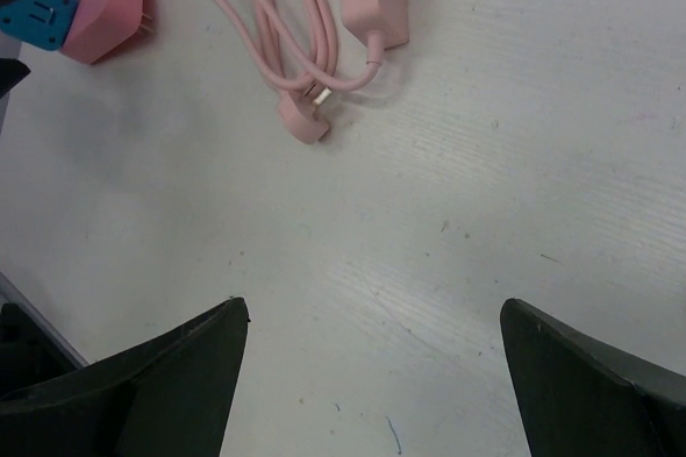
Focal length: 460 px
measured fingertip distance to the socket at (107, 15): 41 cm.
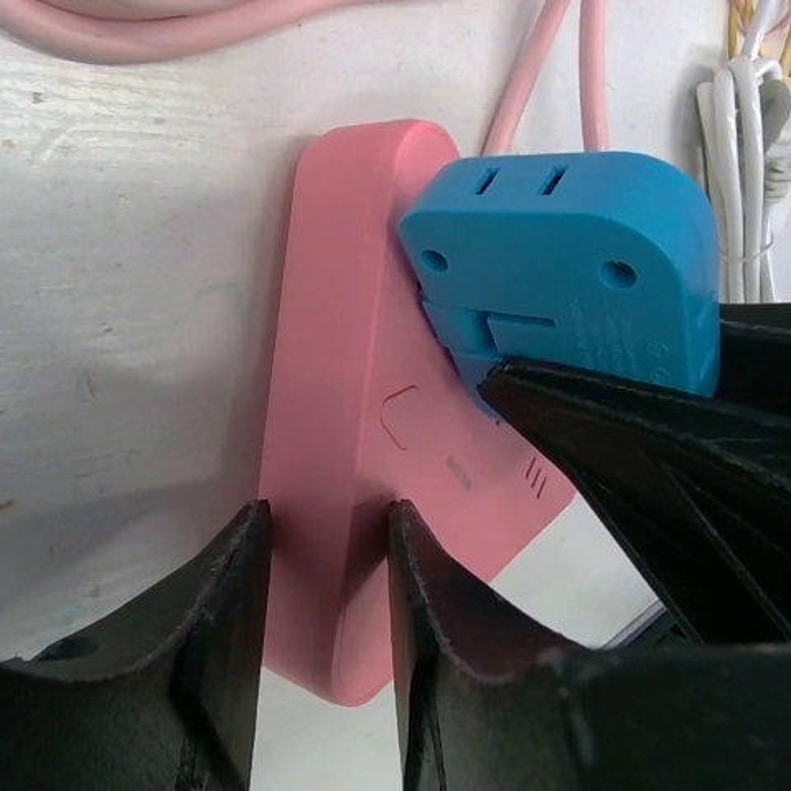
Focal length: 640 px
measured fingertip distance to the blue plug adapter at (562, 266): 7 cm.
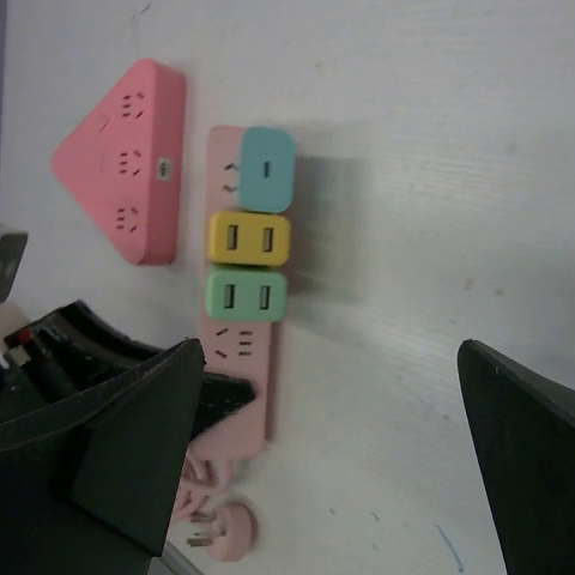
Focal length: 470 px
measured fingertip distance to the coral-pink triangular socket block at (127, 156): 28 cm.
